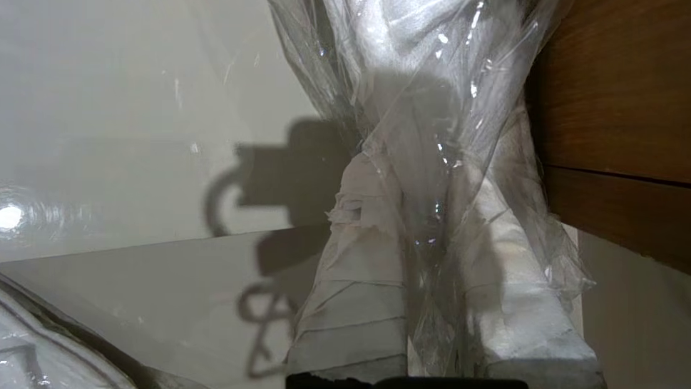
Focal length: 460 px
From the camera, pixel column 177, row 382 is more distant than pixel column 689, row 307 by 0.16 m.
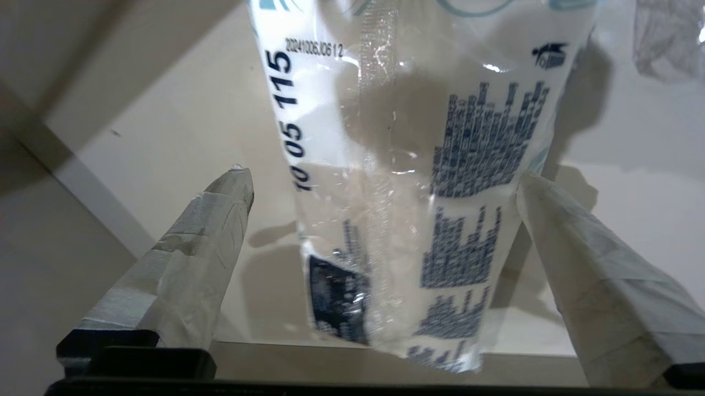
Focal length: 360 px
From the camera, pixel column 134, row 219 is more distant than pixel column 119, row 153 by 0.05 m.
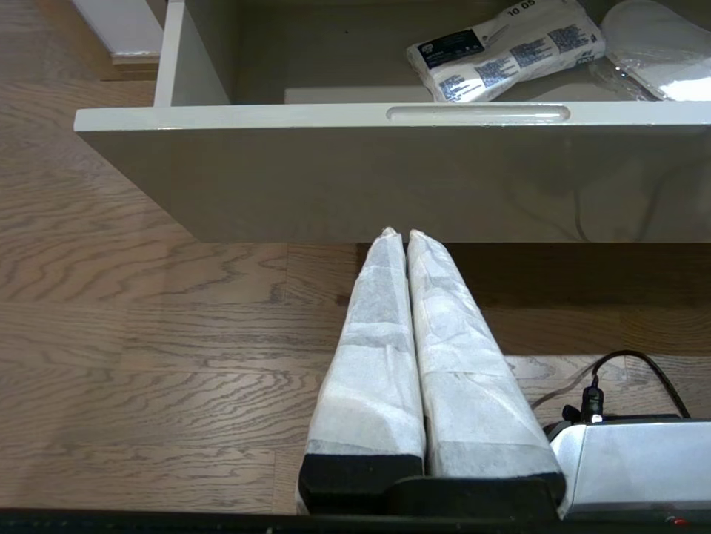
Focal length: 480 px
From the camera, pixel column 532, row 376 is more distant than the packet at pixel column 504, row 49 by 0.33 m.
